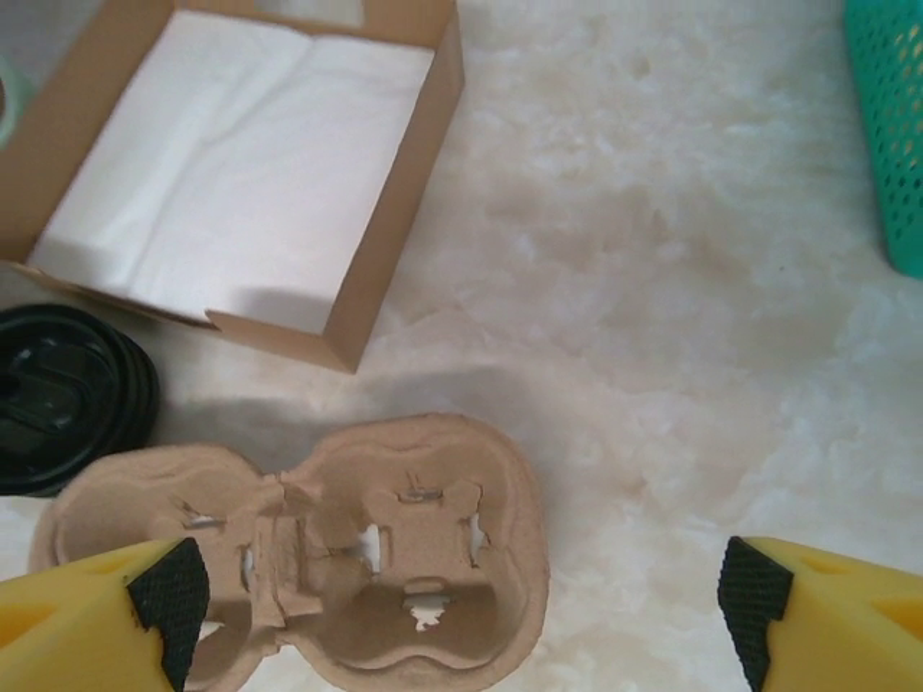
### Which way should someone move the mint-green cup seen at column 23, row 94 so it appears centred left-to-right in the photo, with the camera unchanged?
right

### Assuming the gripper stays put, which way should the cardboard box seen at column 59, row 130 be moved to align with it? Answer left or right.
right

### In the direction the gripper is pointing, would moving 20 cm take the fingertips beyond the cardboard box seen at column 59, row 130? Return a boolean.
false

